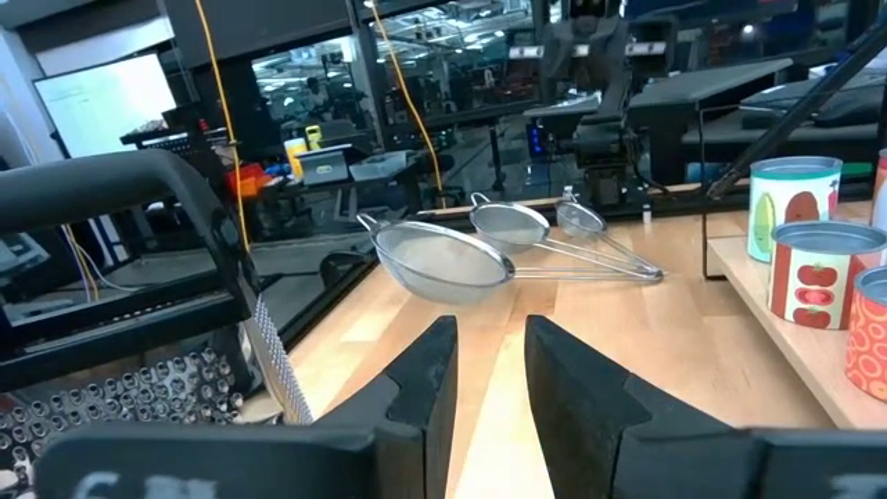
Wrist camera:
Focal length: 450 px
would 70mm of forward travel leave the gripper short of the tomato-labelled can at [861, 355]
Yes.
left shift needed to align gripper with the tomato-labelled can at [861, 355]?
No.
